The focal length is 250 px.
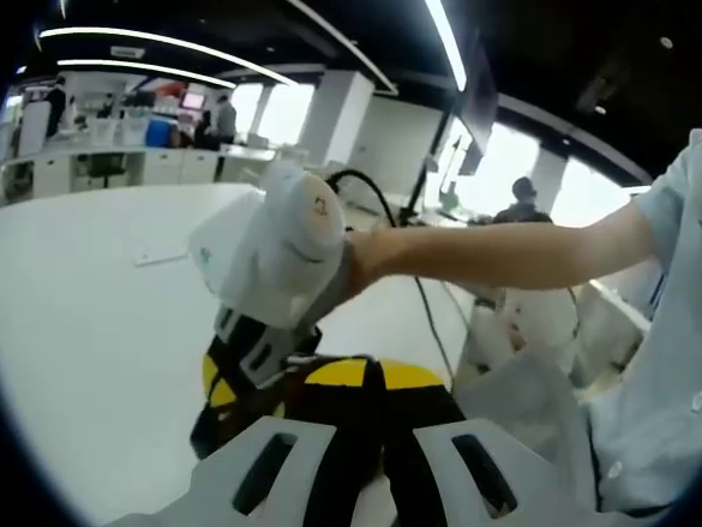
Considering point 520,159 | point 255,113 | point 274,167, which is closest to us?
point 274,167

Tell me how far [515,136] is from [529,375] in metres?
4.729

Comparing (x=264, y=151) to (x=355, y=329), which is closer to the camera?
(x=355, y=329)

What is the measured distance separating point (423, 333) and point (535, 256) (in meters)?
0.352

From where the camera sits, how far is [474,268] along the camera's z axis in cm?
19.4

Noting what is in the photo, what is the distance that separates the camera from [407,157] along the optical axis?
463.6 cm

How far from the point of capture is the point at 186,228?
1.914 ft

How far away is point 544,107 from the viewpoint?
227.9 centimetres

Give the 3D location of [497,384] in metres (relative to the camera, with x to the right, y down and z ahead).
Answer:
(0.210, 0.183, 0.299)

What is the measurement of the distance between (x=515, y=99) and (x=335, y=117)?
9.610ft

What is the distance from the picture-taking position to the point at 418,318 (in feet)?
1.812

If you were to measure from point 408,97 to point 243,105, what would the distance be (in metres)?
5.202

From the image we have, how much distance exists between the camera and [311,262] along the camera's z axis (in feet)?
0.360

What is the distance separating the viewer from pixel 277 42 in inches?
116.06

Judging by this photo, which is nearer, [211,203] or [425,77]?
[211,203]

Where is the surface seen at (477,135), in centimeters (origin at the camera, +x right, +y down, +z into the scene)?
(48.4, -49.8, 81.2)

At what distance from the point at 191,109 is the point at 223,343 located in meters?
5.404

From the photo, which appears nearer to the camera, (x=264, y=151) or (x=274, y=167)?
(x=274, y=167)

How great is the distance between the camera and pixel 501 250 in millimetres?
189

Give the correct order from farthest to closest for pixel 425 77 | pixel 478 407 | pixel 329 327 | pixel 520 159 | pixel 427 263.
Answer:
pixel 520 159 > pixel 425 77 > pixel 329 327 > pixel 478 407 > pixel 427 263

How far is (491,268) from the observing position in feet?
0.634

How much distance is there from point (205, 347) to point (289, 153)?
2492mm

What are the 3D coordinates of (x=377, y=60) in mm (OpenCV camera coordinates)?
(352, -3230, 3111)
